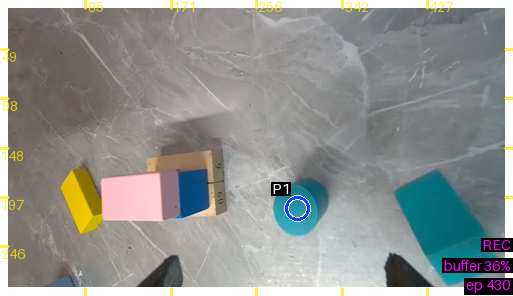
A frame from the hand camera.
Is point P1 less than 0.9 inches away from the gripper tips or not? nope
